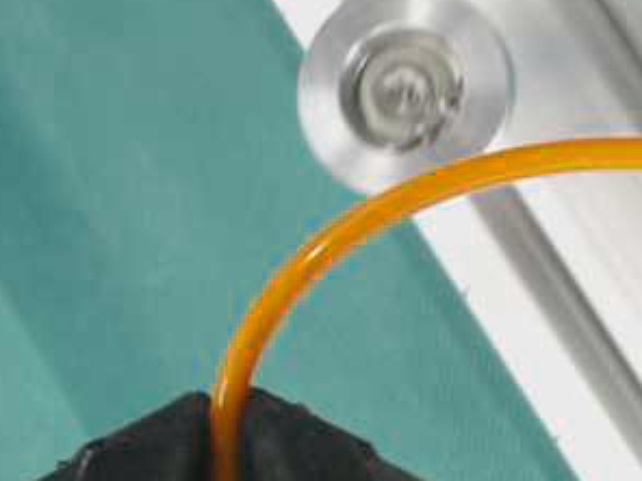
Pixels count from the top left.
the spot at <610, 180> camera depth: 25.1 cm
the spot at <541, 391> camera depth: 25.4 cm
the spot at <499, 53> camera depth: 21.4 cm
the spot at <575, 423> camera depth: 25.2 cm
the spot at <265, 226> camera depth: 29.3 cm
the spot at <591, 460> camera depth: 25.2 cm
